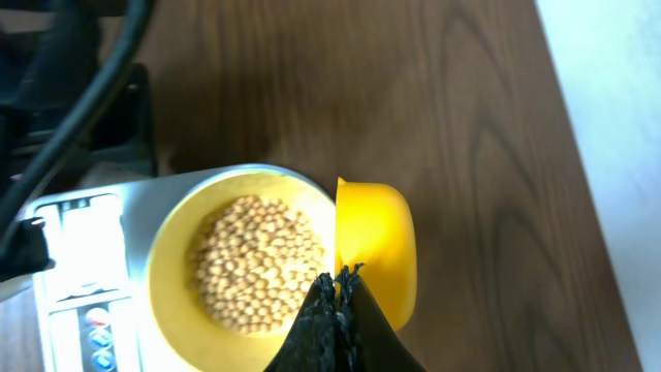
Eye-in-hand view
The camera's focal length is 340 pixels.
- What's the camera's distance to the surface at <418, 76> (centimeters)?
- Roughly 32 centimeters.
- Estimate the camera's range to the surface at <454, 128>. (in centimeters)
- Roughly 32 centimeters.
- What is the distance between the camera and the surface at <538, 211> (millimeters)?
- Roughly 332 millimeters.
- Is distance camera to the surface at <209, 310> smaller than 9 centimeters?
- No.
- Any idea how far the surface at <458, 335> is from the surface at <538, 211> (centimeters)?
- Roughly 15 centimeters.
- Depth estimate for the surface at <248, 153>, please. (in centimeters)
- Roughly 28 centimeters.
